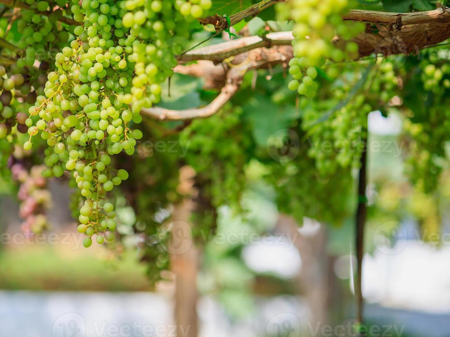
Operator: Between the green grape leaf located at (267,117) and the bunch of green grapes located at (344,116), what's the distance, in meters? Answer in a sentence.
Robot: The Euclidean distance from the green grape leaf located at (267,117) to the bunch of green grapes located at (344,116) measures 0.23 m.
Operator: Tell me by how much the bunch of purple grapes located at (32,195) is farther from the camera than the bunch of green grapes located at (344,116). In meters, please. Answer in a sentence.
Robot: Measured from the camera, the bunch of purple grapes located at (32,195) sits behind the bunch of green grapes located at (344,116) by 0.26 m.
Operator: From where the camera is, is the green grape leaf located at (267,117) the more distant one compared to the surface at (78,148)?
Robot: yes
